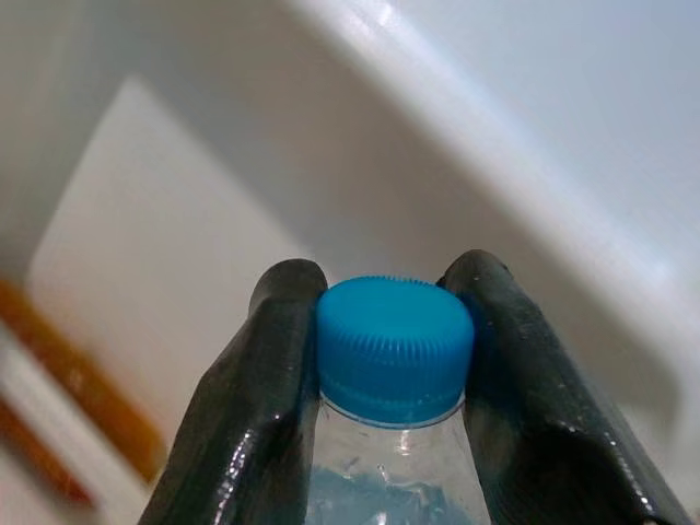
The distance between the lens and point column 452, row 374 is 3 inches.
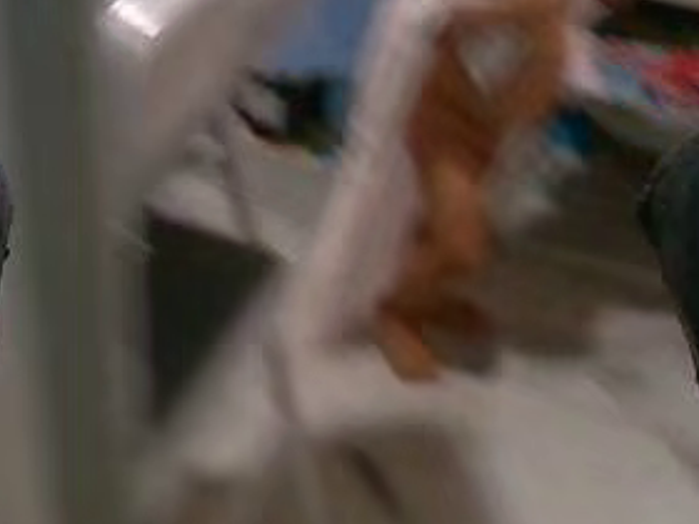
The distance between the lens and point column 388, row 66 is 43 inches.
